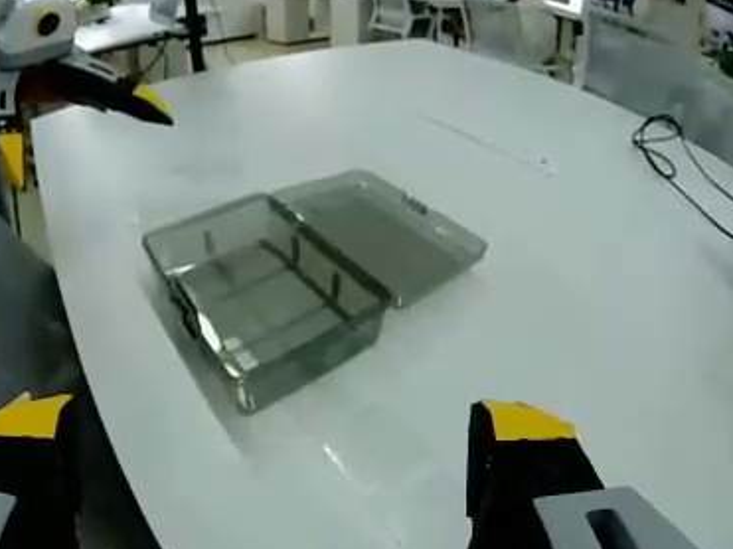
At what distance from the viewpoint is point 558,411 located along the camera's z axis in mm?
260

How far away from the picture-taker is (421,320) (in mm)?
319

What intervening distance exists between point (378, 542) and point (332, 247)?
0.202 meters

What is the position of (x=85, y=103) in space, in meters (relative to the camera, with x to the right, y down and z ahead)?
(-0.256, -0.156, 0.300)

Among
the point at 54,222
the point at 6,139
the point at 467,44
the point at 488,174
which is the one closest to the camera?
the point at 6,139

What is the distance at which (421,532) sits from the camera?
197 millimetres

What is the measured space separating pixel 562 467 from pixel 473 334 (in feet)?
0.750

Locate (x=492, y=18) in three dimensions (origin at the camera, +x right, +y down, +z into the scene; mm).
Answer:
(728, -1272, 1814)

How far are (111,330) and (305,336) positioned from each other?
0.147 metres

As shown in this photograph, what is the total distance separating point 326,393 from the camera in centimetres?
26.1

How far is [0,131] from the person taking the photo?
196 millimetres

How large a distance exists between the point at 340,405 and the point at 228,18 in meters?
5.317

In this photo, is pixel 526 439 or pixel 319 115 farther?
pixel 319 115

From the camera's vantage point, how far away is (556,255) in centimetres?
39.1

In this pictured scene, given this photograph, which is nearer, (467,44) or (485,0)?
(485,0)

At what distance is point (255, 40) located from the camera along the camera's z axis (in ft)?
14.573

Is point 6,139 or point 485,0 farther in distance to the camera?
point 485,0

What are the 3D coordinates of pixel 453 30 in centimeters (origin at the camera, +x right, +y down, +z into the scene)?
(88.5, -212.7, 325.8)

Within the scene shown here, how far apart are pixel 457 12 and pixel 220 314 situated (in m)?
3.784

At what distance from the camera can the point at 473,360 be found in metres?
0.292

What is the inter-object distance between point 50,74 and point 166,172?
203 millimetres

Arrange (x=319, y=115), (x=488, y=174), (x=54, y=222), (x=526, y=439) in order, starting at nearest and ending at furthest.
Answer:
(x=526, y=439)
(x=54, y=222)
(x=488, y=174)
(x=319, y=115)

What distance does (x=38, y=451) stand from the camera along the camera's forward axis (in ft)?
0.230
